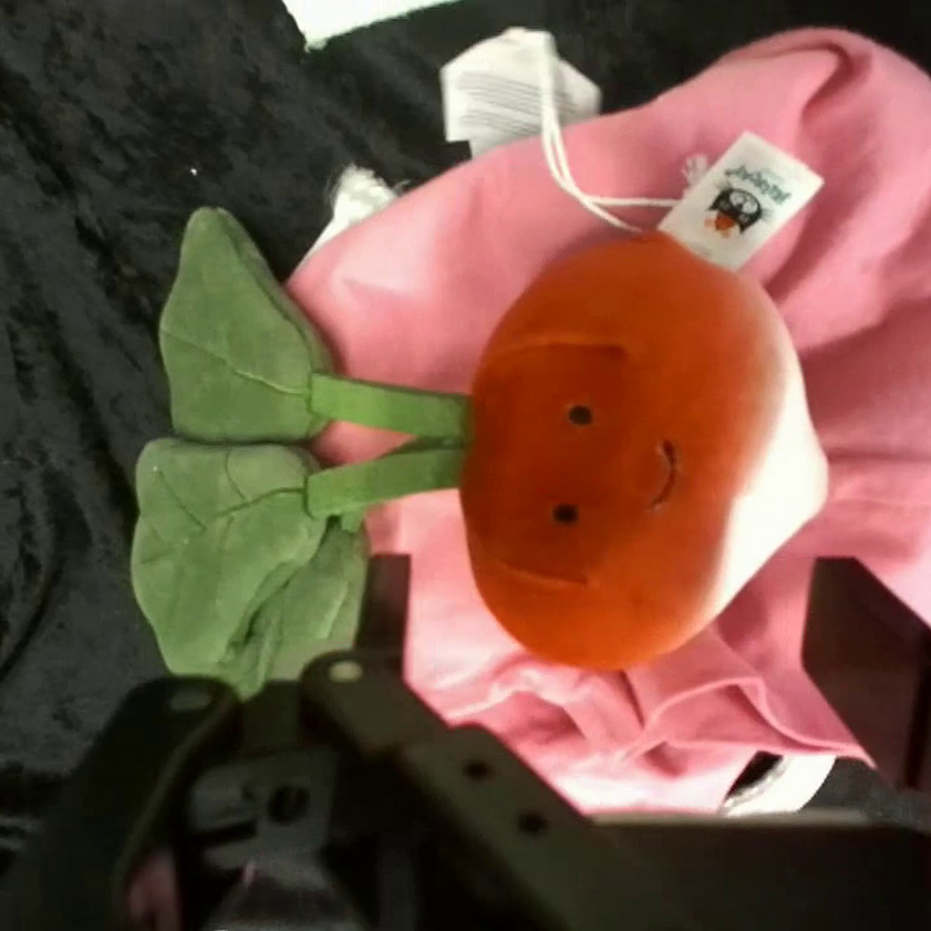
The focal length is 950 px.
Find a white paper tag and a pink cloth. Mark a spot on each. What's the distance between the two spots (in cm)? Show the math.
White paper tag: pixel (741, 202), depth ≈ 18.8 cm
Pink cloth: pixel (644, 735), depth ≈ 22.4 cm
Offset in the image plane ≈ 11.6 cm
Depth offset = 22.4 - 18.8 = 3.6 cm
Total distance = √(offset in the image plane² + depth offset²) = √(11.6² + 3.6²) = 12.1 cm
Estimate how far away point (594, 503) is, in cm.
16.7
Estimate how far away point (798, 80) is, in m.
0.184
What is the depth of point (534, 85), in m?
0.221
